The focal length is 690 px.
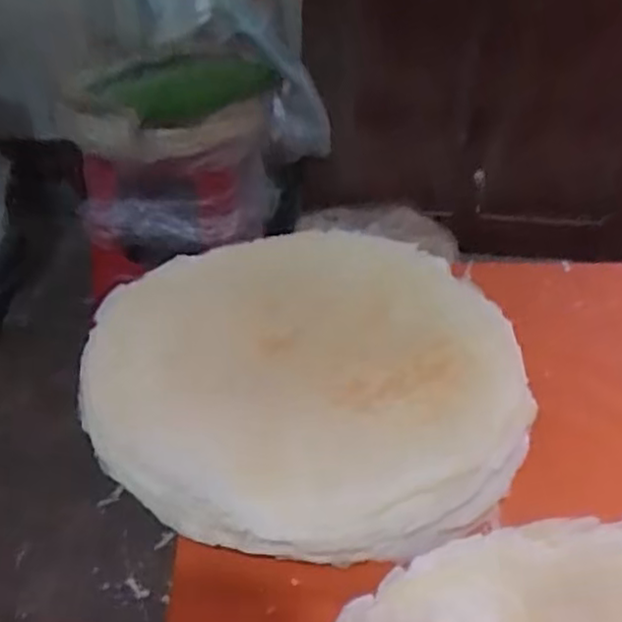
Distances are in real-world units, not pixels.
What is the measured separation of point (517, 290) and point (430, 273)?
15.0cm

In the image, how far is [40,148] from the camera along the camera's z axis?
4.884 ft

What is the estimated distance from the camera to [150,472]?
1.705 feet

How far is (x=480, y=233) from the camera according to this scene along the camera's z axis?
182.1 centimetres

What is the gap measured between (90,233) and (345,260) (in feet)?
2.870

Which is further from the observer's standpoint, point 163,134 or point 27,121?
point 27,121

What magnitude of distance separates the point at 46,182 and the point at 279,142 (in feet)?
1.640

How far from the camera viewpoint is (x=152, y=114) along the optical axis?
1183 millimetres

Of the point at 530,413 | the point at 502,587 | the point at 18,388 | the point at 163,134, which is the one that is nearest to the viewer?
the point at 502,587

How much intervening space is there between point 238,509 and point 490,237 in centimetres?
147.3

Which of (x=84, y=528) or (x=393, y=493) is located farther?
(x=84, y=528)

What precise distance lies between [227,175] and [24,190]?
0.479 meters

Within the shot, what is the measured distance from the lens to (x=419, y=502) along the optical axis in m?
0.499

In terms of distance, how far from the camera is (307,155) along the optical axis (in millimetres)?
1632

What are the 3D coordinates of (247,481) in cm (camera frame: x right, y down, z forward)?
(-4.8, 12.8, 51.5)

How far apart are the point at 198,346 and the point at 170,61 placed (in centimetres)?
84.6

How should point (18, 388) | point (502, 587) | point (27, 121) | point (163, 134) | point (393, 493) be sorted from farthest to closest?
point (27, 121) → point (18, 388) → point (163, 134) → point (393, 493) → point (502, 587)

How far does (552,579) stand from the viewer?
1.482ft

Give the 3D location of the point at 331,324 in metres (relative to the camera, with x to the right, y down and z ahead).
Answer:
(0.019, 0.012, 0.634)

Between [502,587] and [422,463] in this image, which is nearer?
[502,587]

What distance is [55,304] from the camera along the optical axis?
1574 millimetres

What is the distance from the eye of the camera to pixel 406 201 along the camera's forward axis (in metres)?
1.741

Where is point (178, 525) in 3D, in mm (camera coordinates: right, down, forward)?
(-98, 158, 505)
